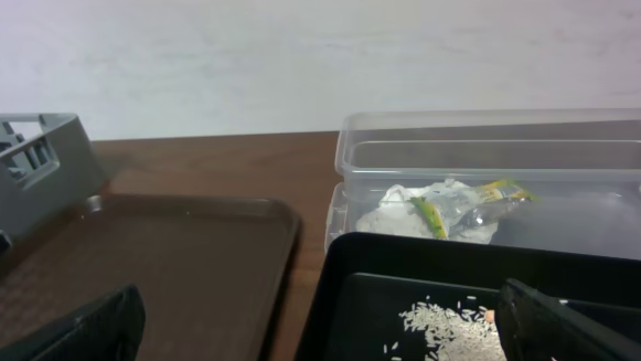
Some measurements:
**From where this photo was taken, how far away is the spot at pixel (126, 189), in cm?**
That's 48 cm.

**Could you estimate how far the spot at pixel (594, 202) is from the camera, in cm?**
Close to 40 cm.

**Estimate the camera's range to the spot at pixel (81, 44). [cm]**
It's about 56 cm away.

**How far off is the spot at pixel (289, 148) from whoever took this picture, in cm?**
That's 57 cm.

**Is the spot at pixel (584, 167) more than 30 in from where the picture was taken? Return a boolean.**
False

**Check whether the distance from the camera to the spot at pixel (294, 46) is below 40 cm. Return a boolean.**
False

